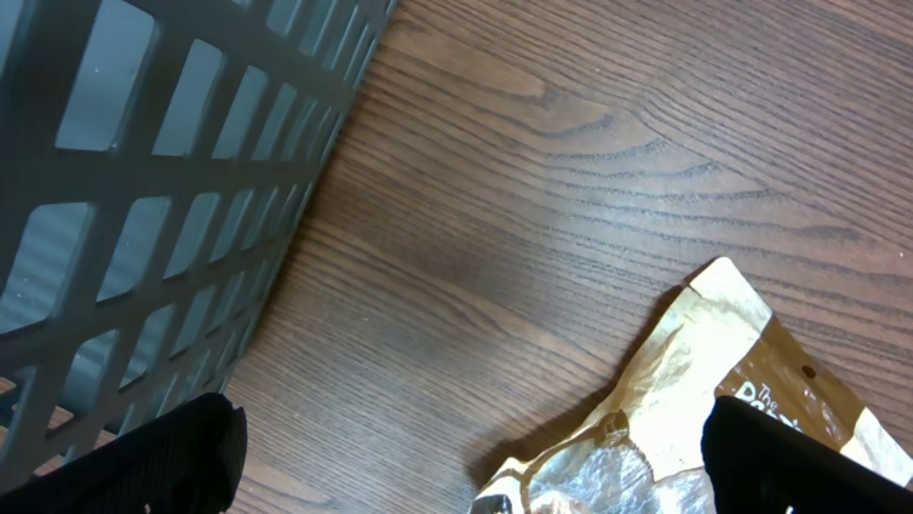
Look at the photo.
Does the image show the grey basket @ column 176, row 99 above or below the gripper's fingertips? Above.
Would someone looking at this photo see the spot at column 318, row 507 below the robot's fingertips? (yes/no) Yes.
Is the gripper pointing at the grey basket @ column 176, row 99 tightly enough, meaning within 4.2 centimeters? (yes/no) No.
